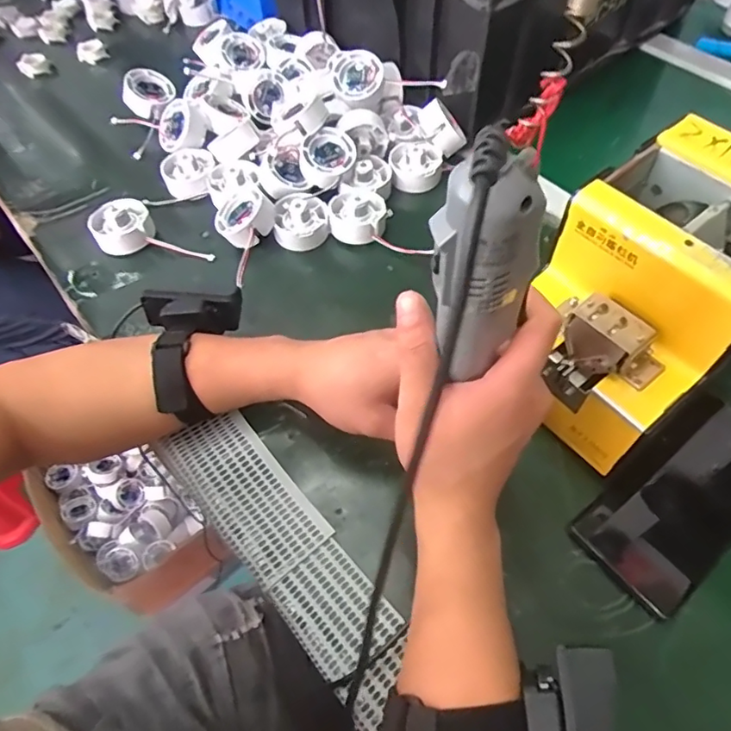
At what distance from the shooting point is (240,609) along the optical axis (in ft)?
1.708

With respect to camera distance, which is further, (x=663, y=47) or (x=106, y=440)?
(x=663, y=47)

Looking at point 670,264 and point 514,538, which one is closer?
point 670,264

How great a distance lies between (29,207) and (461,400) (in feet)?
1.757

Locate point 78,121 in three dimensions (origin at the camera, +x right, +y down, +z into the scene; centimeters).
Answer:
(-34.3, -29.0, 64.9)

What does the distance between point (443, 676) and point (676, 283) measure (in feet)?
0.808

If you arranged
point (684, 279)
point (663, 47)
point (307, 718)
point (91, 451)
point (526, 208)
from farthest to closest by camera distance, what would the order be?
point (663, 47) → point (307, 718) → point (91, 451) → point (684, 279) → point (526, 208)

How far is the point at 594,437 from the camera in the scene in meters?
0.367

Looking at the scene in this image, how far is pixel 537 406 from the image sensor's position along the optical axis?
0.284 metres

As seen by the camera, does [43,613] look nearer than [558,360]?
No

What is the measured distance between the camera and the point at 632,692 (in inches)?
12.26

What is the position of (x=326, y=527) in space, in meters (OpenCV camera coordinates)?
(-0.027, 0.110, 0.369)

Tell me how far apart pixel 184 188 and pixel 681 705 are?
0.586m

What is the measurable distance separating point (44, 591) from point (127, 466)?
33.0 cm

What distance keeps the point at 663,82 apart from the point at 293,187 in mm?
637

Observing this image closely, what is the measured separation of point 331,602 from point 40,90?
0.778 metres

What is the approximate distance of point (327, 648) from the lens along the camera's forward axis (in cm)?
32.9

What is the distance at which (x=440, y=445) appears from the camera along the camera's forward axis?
28.6 centimetres

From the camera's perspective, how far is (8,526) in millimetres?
1117

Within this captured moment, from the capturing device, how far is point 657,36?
2.378ft

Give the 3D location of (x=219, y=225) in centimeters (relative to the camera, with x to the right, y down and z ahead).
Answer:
(-13.8, -13.2, 51.4)

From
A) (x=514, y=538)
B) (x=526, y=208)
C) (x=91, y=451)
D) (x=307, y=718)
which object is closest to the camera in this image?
(x=526, y=208)

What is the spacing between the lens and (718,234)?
13.70 inches
